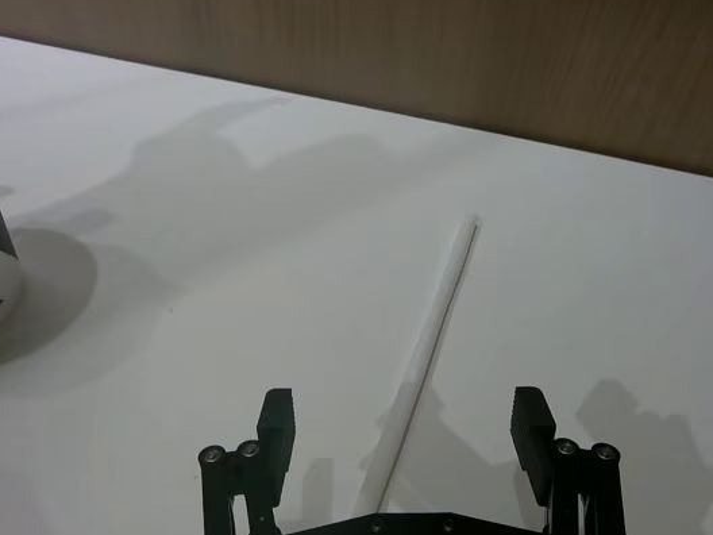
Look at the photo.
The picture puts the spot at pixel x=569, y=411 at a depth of 9.1 in.
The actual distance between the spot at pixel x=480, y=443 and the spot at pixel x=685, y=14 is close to 10.9 in.
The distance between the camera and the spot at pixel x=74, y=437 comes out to 8.3 in.
